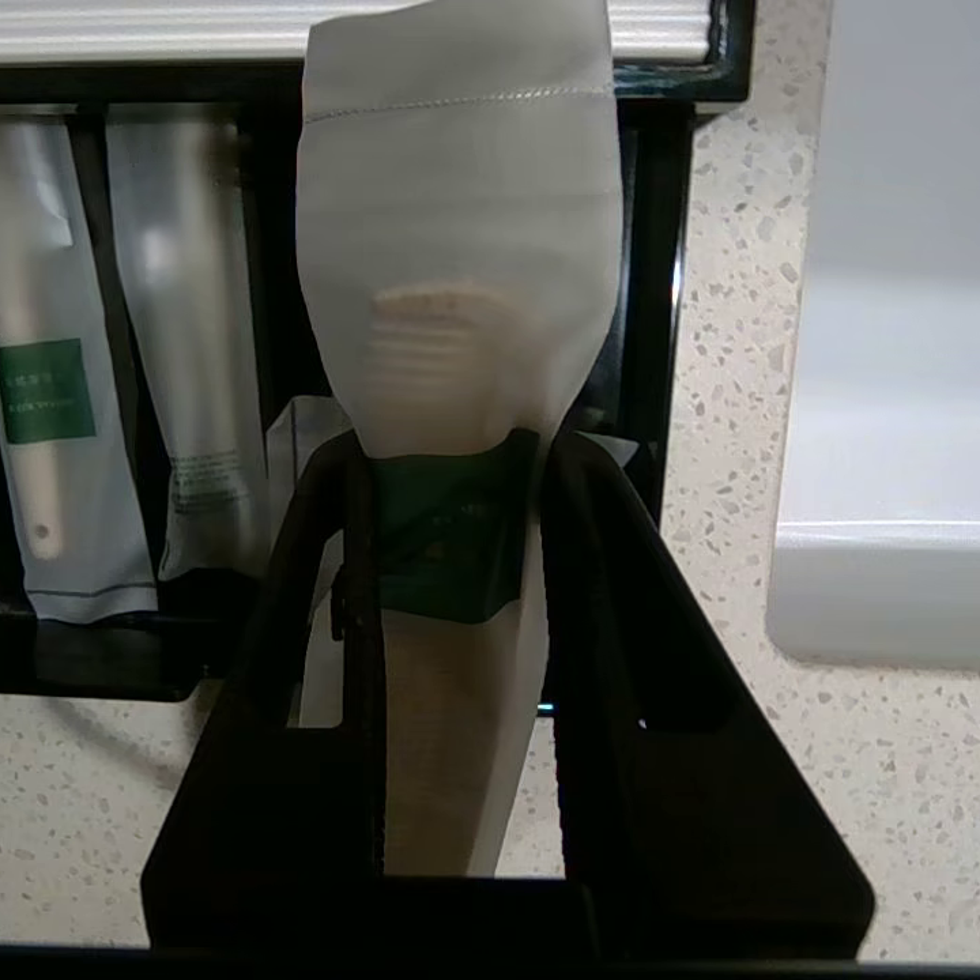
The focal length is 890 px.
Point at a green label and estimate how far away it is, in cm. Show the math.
Position in the image: (45, 410)
Opposite edges: (37, 342), (51, 440)
Size in the image = √((51 − 37)² + (440 − 342)²) = 99 px
Real size ≈ 2.8 cm
Depth = focal length × real size ÷ size in the image = 890 × 2.8 ÷ 99 = 25.2 cm
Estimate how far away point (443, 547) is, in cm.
12.5
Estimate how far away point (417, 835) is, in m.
0.142
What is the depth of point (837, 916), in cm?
6.6
